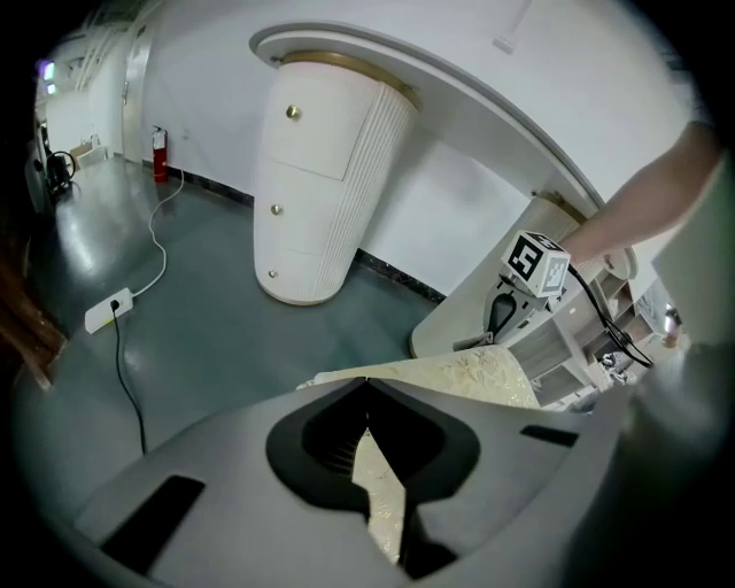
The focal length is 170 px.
<question>The white fluted pedestal at column 322, row 194 or the cushion at column 459, row 373, farther from camera?</question>
<answer>the white fluted pedestal</answer>
<question>From the camera, how far is pixel column 262, row 314, in m?</question>
<answer>0.571 m</answer>
<question>Need depth of pixel column 284, row 349 from the camera. Measure in m.</question>
<answer>0.525 m</answer>
<question>In this picture, how far from the camera is pixel column 285, row 355, in m?</question>
<answer>0.516 m</answer>
<question>what depth is pixel column 256, row 388 at
Measure in m.</question>
<answer>0.413 m</answer>
<question>Need to know the nearer one: pixel column 467, row 310 or pixel column 232, row 399.</question>
<answer>pixel column 232, row 399</answer>
<question>distance from the cushion at column 459, row 373 to the white fluted pedestal at column 322, row 194, in m?</question>
<answer>0.432 m</answer>
<question>Estimate the real-world distance between pixel column 262, row 314 and pixel column 358, row 298. Measure in m.</question>
<answer>0.425 m</answer>
